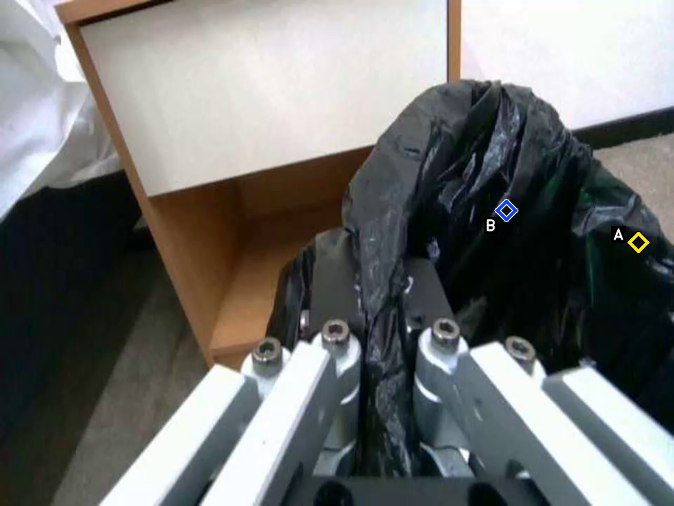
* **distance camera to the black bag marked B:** 16 cm
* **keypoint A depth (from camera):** 17 cm
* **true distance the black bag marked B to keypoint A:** 7 cm
